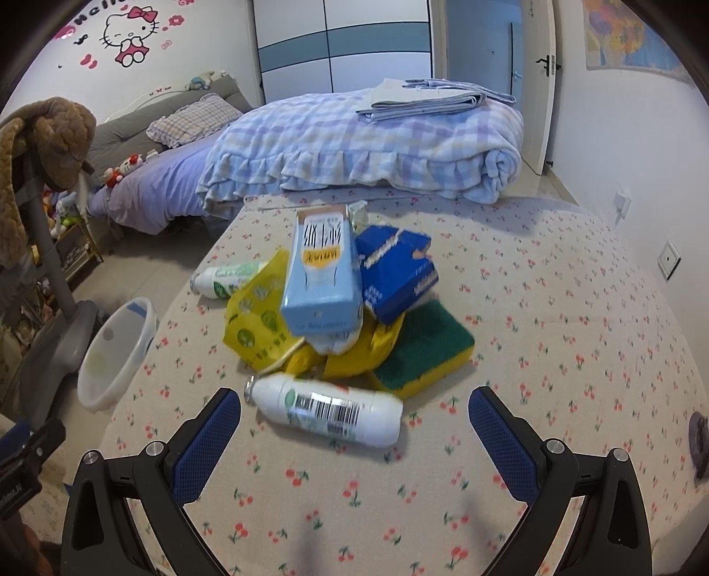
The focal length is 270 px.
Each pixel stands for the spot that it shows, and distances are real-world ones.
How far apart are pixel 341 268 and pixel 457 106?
14.58 inches

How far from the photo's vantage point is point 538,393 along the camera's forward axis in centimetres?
19.6

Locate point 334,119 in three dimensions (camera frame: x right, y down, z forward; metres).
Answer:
(-0.041, -0.346, 0.403)

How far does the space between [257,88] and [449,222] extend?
2891mm

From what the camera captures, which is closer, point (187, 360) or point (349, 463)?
point (349, 463)

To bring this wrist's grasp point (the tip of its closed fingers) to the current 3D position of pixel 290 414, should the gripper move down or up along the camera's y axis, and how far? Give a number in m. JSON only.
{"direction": "down", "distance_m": 0.035}

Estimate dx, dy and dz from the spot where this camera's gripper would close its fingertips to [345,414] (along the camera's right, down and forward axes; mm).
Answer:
(-9, 30, 40)

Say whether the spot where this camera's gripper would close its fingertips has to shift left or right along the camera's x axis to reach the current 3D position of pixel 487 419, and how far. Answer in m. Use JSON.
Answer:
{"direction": "right", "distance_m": 0.049}

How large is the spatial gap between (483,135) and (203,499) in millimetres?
530

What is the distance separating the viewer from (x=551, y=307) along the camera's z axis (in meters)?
0.26

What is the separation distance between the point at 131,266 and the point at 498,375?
4.917 feet

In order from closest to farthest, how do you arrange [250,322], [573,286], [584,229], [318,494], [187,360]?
[318,494]
[250,322]
[187,360]
[573,286]
[584,229]

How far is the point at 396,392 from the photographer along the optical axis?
0.620 ft

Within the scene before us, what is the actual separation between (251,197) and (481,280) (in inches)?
17.35

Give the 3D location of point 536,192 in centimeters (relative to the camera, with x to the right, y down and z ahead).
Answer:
(113.5, -75.5, 133.4)

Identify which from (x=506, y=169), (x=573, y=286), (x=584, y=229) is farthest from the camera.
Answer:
(x=584, y=229)

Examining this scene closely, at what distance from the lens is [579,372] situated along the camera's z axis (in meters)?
0.20

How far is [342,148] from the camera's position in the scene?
395 mm

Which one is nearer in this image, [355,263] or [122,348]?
[355,263]

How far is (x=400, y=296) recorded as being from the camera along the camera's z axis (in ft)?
0.65

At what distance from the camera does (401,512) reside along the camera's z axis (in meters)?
0.15

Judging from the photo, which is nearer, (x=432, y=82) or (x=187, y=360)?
(x=187, y=360)

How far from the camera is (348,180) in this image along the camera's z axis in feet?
1.36

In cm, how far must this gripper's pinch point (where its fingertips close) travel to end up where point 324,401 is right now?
5.5

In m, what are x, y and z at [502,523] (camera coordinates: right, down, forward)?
(0.103, 0.150, 0.129)

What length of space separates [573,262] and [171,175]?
1.08 meters

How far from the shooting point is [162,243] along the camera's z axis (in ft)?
3.59
